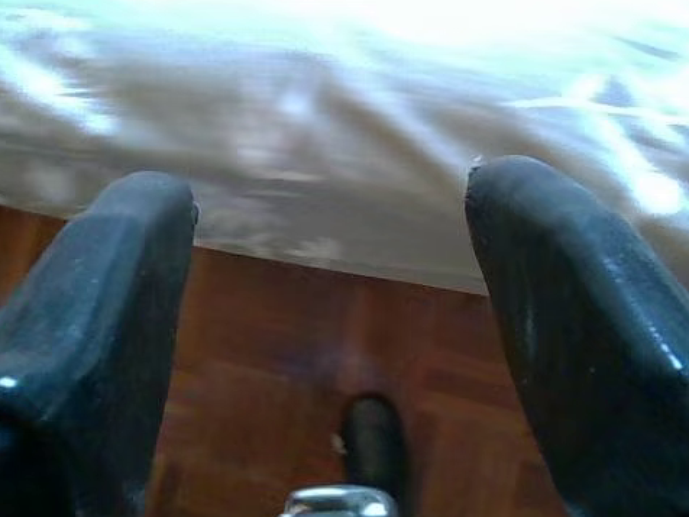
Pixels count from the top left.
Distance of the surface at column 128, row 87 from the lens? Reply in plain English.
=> Somewhere near 12.1 inches.
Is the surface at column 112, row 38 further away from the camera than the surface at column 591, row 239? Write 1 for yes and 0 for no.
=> 1
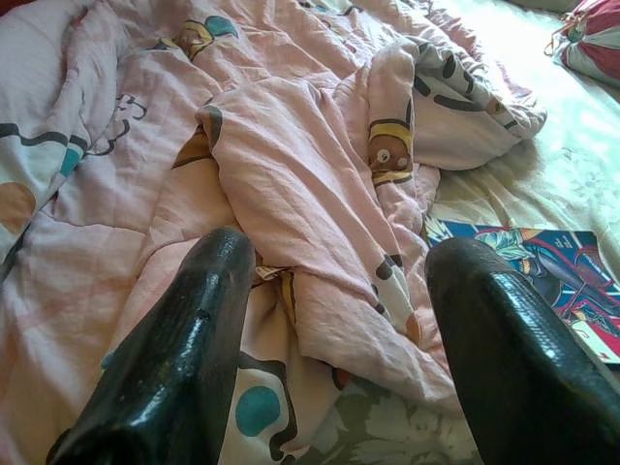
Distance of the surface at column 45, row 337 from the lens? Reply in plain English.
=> Somewhere near 9.3 inches.
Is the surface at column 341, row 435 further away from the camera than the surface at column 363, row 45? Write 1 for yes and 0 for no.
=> 0
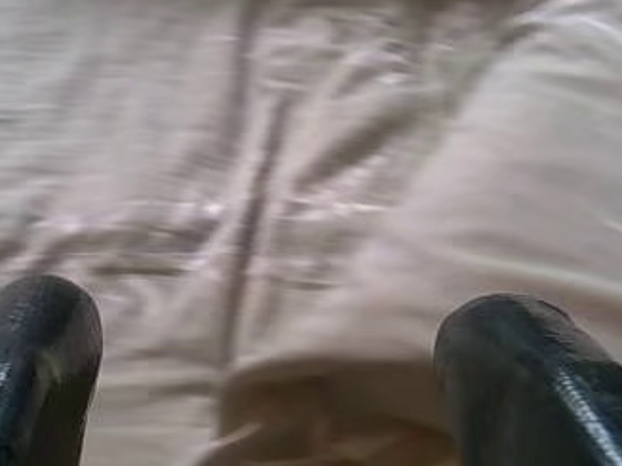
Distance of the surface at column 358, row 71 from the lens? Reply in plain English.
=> Somewhere near 23.2 inches.
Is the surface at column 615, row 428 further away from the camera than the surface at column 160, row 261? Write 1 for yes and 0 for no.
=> 0
